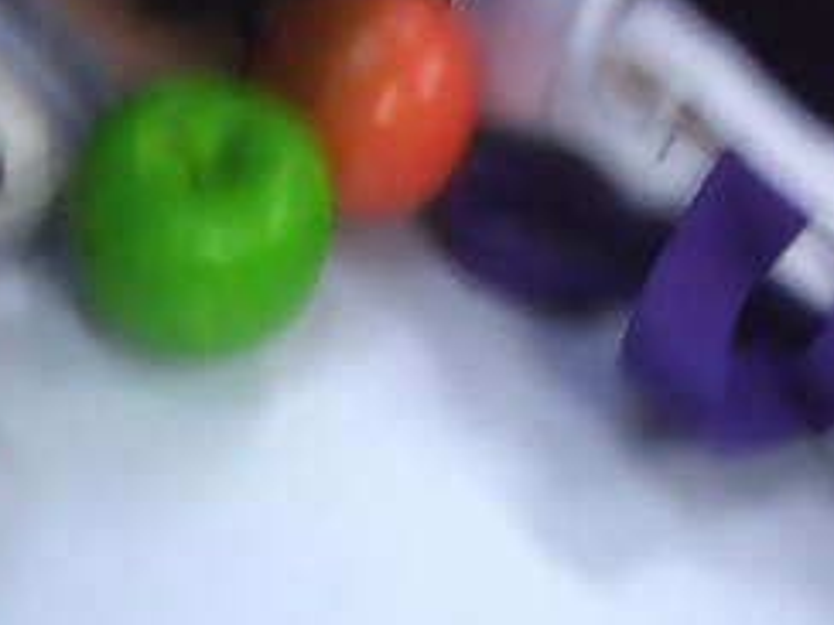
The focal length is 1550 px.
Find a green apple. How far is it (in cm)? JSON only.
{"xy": [206, 179], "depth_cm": 44.1}
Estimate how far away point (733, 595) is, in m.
0.48
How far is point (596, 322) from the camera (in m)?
0.53
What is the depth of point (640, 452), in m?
0.50
